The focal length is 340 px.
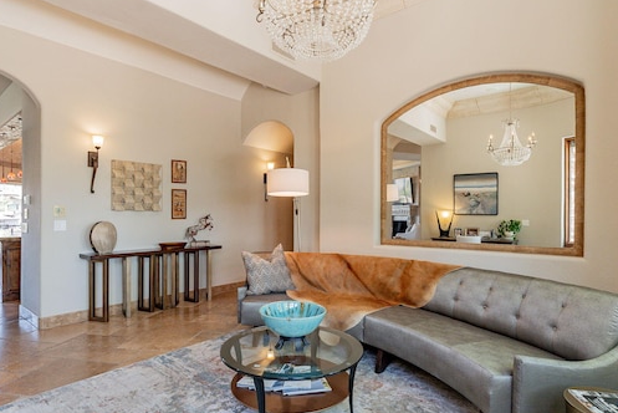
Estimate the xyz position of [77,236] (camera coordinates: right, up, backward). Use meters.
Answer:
(-2.82, -0.37, -4.13)

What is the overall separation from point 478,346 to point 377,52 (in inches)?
134

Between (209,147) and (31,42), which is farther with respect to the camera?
(209,147)

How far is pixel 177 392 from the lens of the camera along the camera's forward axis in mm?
2429

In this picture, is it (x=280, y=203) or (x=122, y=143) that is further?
(x=280, y=203)

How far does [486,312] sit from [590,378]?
0.88m

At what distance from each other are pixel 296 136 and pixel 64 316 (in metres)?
3.81

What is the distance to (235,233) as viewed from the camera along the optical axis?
19.7 feet

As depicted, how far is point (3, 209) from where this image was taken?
929 centimetres

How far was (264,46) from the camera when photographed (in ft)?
13.4

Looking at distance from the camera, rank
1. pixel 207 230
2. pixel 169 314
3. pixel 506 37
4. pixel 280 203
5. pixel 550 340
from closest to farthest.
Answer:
pixel 550 340 < pixel 506 37 < pixel 169 314 < pixel 207 230 < pixel 280 203

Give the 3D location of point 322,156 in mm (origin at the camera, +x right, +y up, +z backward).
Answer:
(184, 683, -4731)

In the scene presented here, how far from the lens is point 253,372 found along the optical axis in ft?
6.02

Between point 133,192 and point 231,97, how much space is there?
238 cm

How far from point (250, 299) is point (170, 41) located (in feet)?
9.49

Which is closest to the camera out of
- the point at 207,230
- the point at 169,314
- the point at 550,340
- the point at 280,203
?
the point at 550,340

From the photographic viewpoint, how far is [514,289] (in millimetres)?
2613

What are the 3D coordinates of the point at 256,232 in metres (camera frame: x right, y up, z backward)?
(-0.98, -0.48, -6.39)

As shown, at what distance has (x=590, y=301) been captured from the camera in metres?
2.16

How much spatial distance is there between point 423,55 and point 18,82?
175 inches

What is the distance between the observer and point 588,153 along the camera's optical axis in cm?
296

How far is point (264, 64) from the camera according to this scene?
4301 millimetres

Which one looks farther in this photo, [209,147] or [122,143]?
[209,147]
